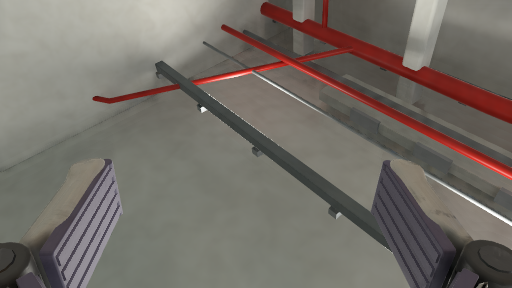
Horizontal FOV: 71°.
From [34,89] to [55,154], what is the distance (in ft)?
3.605

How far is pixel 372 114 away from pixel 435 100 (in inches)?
56.21

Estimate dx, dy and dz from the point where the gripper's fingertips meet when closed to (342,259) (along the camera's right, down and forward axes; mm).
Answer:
(1001, 1317, 4015)

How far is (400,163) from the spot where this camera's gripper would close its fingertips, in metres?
0.055

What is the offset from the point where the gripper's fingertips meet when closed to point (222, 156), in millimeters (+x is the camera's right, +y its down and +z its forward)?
(-511, 176, 5384)

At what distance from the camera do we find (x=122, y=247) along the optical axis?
4.517m

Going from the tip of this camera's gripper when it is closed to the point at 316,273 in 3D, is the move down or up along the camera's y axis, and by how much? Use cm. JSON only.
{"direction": "down", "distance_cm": 144.5}

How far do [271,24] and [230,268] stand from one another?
5.568 metres

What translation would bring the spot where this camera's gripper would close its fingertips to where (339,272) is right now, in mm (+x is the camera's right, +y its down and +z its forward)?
(941, 1429, 3907)

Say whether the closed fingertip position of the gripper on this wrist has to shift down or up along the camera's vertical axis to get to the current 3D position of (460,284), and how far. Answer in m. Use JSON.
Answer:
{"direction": "down", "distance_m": 0.018}

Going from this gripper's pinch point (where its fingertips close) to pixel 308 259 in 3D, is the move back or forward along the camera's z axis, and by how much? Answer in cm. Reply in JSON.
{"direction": "forward", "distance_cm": 405.1}

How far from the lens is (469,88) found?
194.80 inches

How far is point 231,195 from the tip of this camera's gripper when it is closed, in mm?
4887

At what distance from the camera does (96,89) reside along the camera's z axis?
6.050 metres

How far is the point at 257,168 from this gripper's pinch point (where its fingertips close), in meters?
5.155

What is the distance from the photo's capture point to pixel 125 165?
5.562 m

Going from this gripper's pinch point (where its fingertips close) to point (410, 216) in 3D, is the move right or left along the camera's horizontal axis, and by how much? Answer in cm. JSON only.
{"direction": "right", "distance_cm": 5.0}

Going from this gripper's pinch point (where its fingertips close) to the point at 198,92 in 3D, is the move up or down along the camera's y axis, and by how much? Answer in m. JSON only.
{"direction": "up", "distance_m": 0.839}

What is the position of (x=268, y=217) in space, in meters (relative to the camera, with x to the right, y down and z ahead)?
(0.162, 0.950, 4.650)

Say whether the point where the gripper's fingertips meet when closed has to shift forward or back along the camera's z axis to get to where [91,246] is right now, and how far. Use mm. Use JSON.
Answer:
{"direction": "back", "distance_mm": 26}
